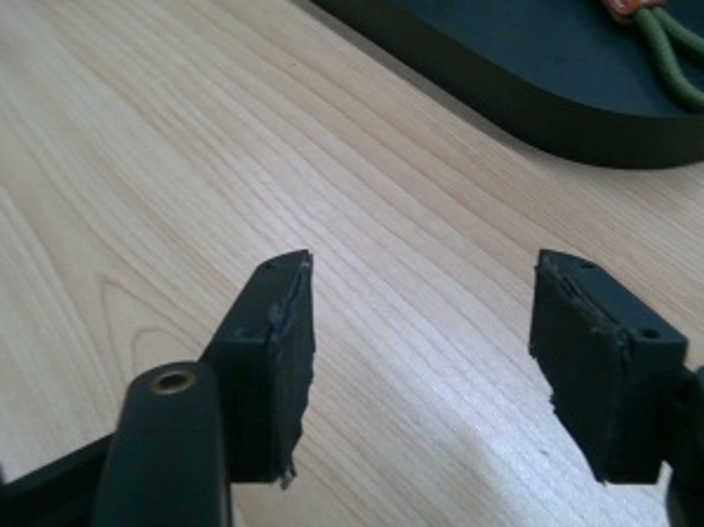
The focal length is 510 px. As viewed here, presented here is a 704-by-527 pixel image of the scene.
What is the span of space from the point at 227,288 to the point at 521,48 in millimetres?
175

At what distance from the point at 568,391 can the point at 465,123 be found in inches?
6.24

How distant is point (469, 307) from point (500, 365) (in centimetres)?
2.3

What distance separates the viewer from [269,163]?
221 millimetres

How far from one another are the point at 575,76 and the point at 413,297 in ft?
0.436

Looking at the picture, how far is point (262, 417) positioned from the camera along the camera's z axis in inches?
2.92

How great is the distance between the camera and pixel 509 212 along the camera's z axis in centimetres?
19.4

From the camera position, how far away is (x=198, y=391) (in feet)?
0.217

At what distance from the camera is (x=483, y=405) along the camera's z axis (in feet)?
0.526

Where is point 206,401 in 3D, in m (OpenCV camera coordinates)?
(-0.018, 0.017, 0.064)

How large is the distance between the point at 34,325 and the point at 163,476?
172 millimetres

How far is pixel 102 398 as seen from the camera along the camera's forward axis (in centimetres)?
17.7

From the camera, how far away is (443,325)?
175 mm

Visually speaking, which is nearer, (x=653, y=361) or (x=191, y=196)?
(x=653, y=361)

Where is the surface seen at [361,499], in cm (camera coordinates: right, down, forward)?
(0.3, 7.0, 15.2)

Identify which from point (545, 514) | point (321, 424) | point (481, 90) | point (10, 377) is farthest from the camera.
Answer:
point (481, 90)

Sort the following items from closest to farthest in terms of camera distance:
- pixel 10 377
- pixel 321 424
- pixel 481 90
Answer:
1. pixel 321 424
2. pixel 10 377
3. pixel 481 90

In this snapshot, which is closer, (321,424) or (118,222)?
(321,424)

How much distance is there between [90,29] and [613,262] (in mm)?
287

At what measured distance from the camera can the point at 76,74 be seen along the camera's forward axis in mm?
265

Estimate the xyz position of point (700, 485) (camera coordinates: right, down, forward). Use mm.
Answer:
(44, 28, 62)

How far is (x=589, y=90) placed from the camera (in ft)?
0.723

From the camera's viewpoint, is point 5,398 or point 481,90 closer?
point 5,398
